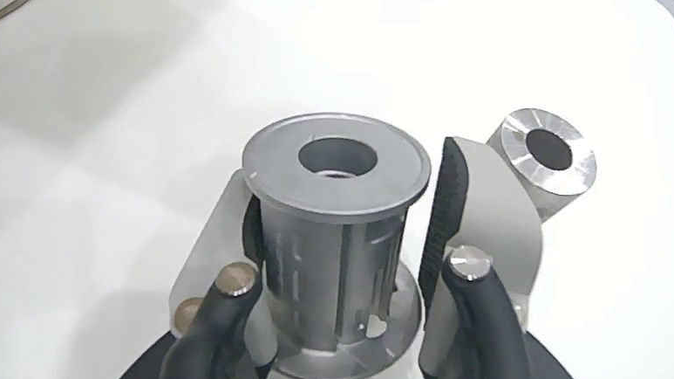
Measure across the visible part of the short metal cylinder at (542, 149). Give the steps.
Physical size: about 3.8 cm
Edges: (515, 111), (576, 197)
Size in pixels = sqrt((576 - 515)^2 + (197 - 111)^2) = 105 px
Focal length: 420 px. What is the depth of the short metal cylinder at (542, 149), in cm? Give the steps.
Distance from the camera = focal length * physical size / size in pixels = 420 * 3.8 / 105 = 15.2 cm
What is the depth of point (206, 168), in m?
0.18
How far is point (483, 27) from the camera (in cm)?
26.6
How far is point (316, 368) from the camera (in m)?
0.11
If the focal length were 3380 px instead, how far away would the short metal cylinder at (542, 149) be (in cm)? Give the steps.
Distance from the camera = focal length * physical size / size in pixels = 3380 * 3.8 / 105 = 122.3 cm
